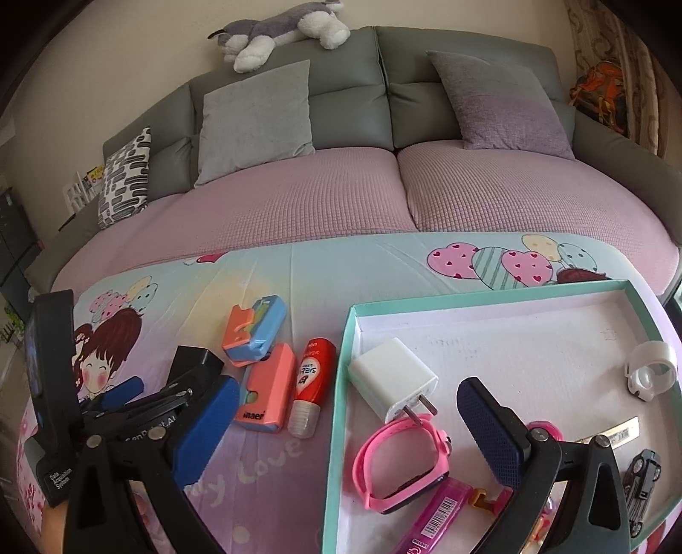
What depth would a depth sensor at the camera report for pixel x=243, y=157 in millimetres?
Approximately 644 mm.
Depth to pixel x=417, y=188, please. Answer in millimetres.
Approximately 463 mm.
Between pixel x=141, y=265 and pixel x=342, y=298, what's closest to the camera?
That would be pixel x=342, y=298.
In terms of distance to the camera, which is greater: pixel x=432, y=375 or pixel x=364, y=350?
I think pixel x=364, y=350.
